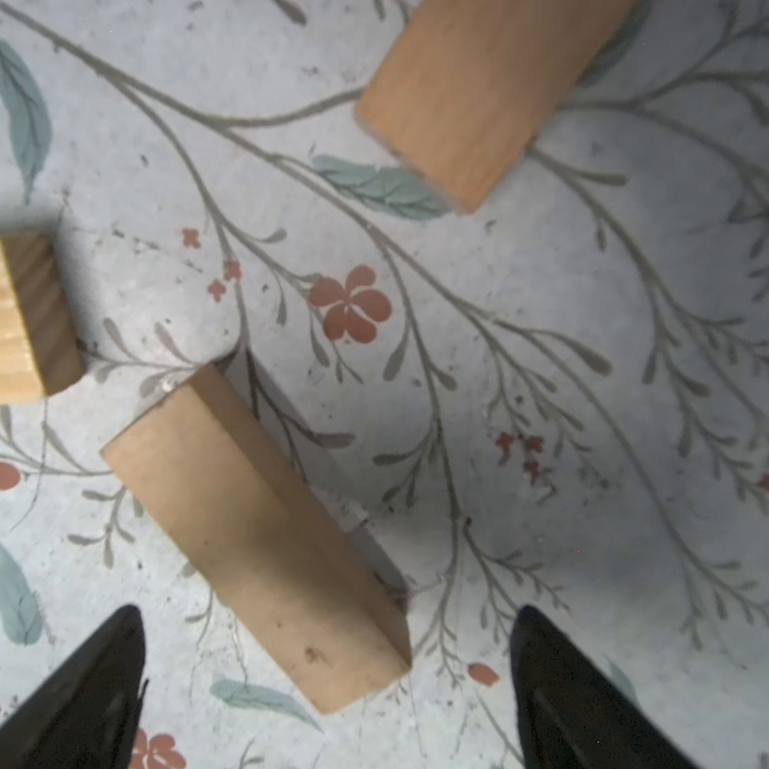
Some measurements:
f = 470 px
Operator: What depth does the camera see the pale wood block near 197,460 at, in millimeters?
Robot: 91 mm
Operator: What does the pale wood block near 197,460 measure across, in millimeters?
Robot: 27 mm
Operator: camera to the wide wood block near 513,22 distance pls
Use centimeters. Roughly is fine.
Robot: 7 cm
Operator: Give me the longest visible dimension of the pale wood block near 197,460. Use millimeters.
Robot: 75 mm
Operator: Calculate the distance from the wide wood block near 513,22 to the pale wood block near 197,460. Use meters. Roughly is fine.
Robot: 0.09 m
